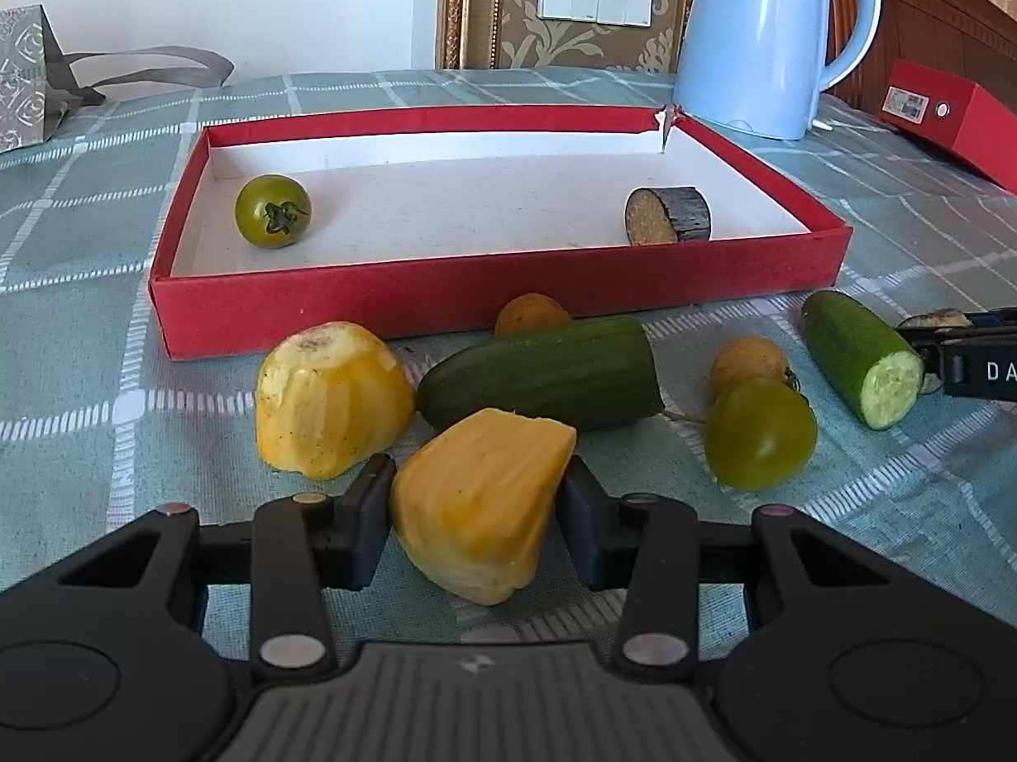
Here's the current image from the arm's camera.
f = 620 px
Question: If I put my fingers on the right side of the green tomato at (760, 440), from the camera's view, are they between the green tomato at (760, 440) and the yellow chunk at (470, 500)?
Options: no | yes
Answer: no

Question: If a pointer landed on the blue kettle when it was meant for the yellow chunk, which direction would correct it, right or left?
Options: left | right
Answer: left

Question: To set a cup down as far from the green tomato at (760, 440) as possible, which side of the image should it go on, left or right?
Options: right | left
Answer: left

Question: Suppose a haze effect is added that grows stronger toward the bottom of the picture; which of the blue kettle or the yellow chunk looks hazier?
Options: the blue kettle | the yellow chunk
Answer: the yellow chunk

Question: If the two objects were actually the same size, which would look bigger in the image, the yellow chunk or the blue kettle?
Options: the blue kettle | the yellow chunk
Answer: the yellow chunk

